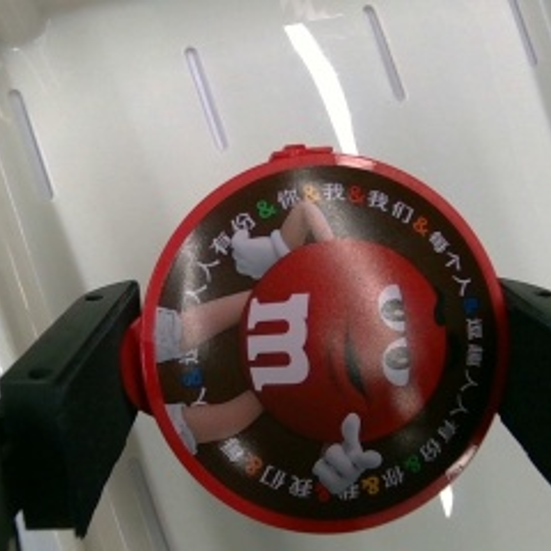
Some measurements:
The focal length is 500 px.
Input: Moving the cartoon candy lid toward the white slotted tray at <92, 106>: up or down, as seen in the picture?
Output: Up.
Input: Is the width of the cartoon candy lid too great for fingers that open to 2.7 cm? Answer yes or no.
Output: Yes.
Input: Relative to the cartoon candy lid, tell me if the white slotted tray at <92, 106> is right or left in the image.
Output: Left.
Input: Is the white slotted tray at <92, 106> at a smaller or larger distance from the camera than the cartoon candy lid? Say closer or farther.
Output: Farther.
